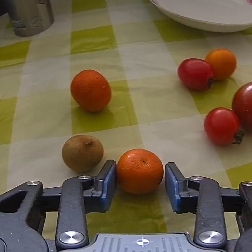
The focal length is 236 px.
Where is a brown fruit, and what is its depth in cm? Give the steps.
Position in the image: (82, 153)
Edge pixels: (72, 136), (93, 168)
Size in the image = √((93 − 72)² + (168 − 136)²) = 38 px
Physical size ≈ 2.7 cm
Depth = focal length × physical size / size in the image = 236 × 2.7 / 38 = 16.8 cm
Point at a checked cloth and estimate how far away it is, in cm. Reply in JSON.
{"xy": [93, 42], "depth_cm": 27.3}
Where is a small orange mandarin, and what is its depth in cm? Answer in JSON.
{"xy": [140, 170], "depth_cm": 13.5}
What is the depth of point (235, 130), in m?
0.173
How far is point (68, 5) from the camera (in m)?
0.344
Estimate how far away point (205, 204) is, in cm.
8.1
